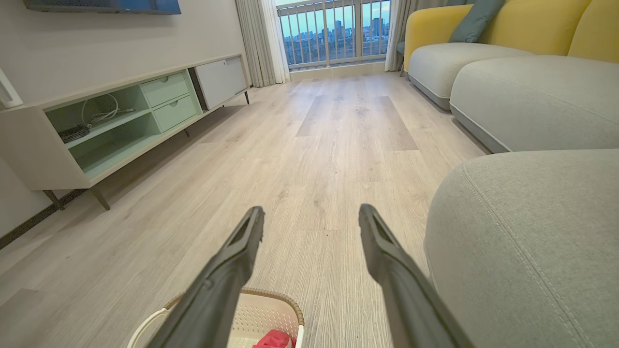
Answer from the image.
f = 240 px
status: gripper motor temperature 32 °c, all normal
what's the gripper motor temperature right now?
the gripper motor is at 32 °c.
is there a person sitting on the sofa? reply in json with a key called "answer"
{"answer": "no"}
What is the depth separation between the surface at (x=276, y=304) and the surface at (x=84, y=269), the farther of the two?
Roughly 0.358 m
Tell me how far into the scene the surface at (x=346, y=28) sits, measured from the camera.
Roughly 3.608 m
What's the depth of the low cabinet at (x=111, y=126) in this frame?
Roughly 1.207 m
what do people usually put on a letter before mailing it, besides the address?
a postage stamp
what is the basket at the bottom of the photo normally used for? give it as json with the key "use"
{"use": "holding and carrying small items"}
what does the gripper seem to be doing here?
maybe moving or reaching for a basket
